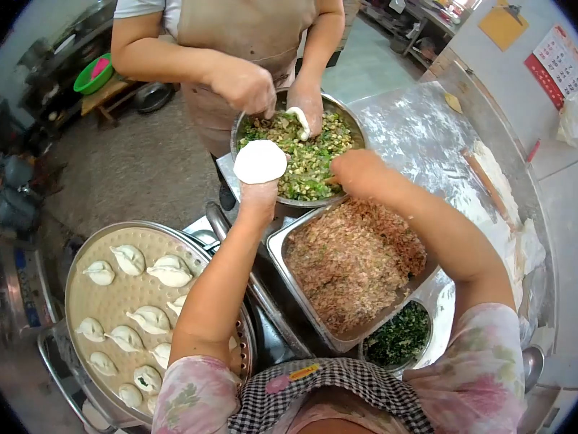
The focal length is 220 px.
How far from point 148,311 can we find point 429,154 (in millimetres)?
830

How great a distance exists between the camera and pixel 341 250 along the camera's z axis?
435 mm

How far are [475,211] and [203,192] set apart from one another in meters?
1.18

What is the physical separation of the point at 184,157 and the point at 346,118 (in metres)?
0.84

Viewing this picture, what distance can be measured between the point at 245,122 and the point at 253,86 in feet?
0.45

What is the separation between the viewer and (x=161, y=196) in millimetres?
974

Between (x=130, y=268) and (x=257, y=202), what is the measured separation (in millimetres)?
298

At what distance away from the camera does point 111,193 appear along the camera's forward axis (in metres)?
0.88

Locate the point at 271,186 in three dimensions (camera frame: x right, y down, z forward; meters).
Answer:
(-0.024, -0.042, 0.305)

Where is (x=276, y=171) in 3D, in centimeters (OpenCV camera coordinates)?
(-1.7, -6.3, 30.5)

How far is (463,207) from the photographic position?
543 mm

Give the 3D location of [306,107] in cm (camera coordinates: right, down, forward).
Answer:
(3.3, -20.8, 38.8)

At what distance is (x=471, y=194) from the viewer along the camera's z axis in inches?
21.87

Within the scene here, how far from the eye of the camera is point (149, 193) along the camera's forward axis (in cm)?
93.3

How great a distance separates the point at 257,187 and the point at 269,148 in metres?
0.06

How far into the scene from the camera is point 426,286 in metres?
0.48

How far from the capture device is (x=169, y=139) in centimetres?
93.4

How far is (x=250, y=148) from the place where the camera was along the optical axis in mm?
316
